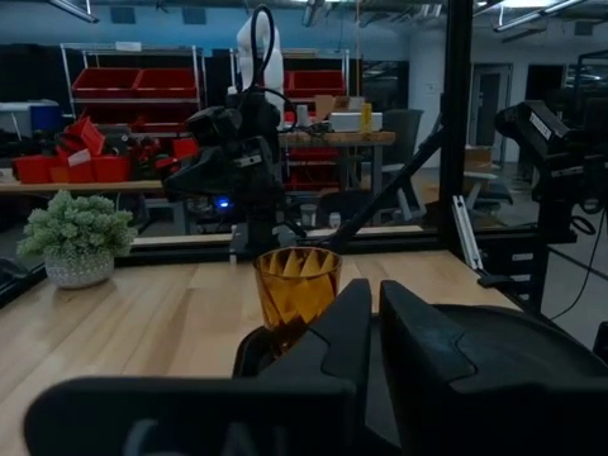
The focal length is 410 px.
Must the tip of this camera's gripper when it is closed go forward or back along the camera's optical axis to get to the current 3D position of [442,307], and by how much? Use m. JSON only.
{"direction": "forward", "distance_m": 0.392}

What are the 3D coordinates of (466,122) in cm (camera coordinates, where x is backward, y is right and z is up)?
(-71.1, 29.3, 19.0)

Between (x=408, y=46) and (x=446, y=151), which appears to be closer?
(x=446, y=151)

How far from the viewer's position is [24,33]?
4.484m

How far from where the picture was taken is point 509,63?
463.7 cm

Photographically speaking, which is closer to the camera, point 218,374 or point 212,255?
point 218,374

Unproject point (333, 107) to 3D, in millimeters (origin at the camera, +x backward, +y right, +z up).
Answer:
(-2586, 194, 763)

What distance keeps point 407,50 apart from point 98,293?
5067 millimetres

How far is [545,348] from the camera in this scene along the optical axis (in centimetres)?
39.5

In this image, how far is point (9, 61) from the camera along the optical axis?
12.781 feet

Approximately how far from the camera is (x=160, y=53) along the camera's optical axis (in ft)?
12.232

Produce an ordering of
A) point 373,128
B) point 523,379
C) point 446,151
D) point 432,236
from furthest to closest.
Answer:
1. point 373,128
2. point 432,236
3. point 446,151
4. point 523,379

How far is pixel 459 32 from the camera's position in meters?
0.661

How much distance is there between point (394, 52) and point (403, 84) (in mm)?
386

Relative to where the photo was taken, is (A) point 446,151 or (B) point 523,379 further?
(A) point 446,151

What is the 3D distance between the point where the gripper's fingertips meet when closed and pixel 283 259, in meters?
0.347

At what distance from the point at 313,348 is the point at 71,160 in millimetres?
2274

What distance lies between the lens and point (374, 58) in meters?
4.913

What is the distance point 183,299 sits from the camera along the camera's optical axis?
0.611m

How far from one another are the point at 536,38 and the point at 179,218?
4552 mm

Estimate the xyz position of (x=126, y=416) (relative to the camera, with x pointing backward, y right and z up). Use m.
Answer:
(-0.038, -0.016, -0.017)

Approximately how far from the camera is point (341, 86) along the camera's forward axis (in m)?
3.354

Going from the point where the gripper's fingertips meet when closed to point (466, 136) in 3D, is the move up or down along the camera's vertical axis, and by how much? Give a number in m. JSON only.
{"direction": "up", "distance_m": 0.188}

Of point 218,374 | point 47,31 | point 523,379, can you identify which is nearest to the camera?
point 523,379

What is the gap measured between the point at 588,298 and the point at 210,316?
249.1cm

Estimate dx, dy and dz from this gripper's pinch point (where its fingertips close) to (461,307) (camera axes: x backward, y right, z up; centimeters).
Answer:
(-37.6, 17.2, -7.7)

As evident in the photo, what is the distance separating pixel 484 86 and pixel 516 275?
464.4 centimetres
